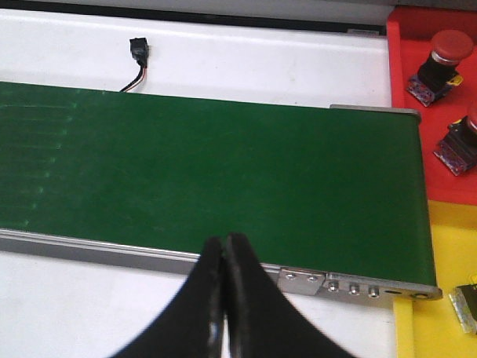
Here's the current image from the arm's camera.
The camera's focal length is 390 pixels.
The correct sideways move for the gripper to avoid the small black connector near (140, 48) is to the right.
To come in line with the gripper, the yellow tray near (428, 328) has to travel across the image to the left.
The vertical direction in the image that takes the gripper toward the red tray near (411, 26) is up.
